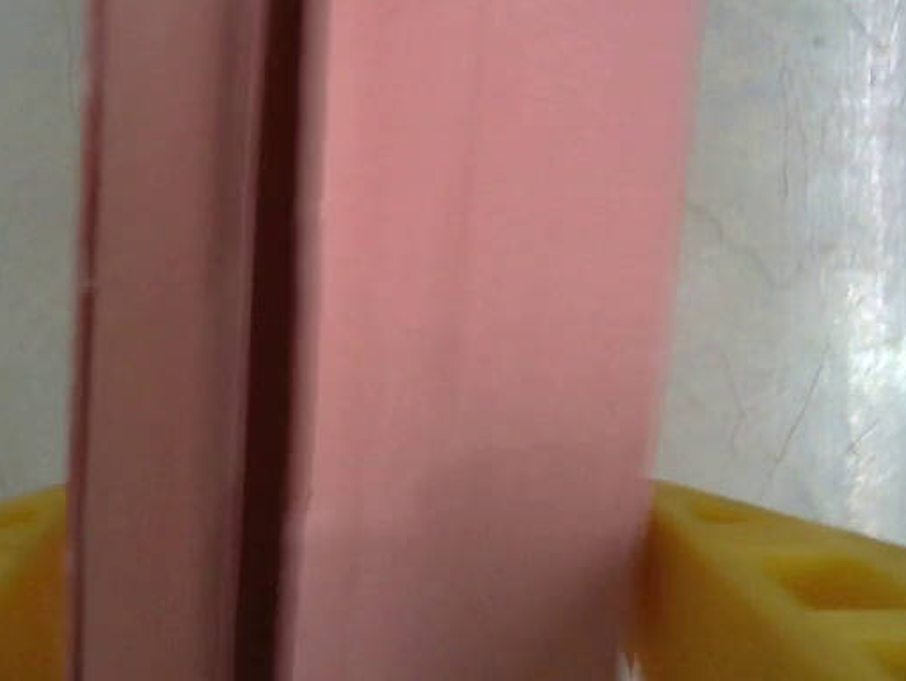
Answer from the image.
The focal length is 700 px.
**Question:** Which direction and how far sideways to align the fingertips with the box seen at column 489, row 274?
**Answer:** 13 mm to the right

